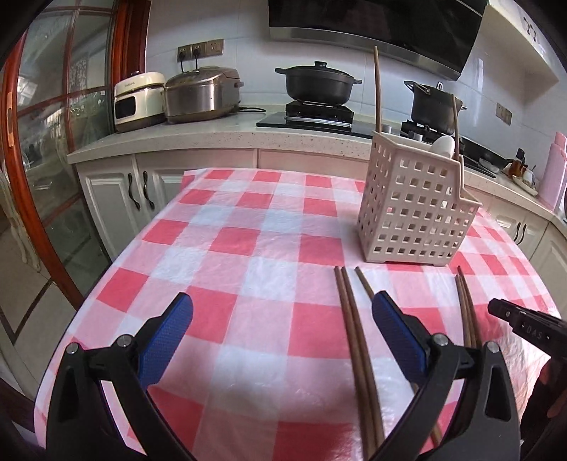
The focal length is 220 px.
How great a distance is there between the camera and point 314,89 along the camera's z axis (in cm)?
56.0

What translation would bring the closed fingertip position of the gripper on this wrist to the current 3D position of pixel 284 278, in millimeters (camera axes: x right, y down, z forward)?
(2, 14, 104)

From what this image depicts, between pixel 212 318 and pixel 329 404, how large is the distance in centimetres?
12.8

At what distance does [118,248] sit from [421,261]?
3.452 ft

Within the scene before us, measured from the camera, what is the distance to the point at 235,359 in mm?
156

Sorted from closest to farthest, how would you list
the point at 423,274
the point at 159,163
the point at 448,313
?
the point at 448,313, the point at 423,274, the point at 159,163

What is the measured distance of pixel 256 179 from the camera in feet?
1.50

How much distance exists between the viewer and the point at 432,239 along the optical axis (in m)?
0.23

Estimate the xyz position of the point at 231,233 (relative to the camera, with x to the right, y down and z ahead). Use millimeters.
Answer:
(-70, 1, 296)

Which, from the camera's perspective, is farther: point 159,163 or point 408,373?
point 159,163

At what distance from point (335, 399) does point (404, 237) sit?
19.3 centimetres

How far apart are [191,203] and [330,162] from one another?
314 mm

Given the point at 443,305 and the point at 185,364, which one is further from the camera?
the point at 443,305

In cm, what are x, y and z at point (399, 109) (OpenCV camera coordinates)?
(57.7, -61.1, 83.7)

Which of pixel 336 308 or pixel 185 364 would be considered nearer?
pixel 185 364

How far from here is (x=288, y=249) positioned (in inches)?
10.85

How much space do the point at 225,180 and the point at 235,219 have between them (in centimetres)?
16.5

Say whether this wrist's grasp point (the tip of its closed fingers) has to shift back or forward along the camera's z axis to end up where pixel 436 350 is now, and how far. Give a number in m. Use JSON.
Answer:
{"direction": "back", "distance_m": 0.072}

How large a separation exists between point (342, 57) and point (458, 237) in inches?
37.91

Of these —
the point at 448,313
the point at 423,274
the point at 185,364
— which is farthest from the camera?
the point at 423,274

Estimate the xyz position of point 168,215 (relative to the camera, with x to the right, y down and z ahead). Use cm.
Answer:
(-19.1, -3.1, 33.0)

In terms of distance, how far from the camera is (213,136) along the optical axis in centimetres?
45.5

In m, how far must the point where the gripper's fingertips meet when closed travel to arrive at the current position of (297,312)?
0.08

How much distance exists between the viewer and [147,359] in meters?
0.06

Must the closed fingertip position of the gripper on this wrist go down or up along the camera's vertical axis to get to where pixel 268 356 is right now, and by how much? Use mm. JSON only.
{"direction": "down", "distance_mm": 67}

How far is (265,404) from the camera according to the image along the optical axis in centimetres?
12.6

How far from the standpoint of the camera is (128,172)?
21.41 inches
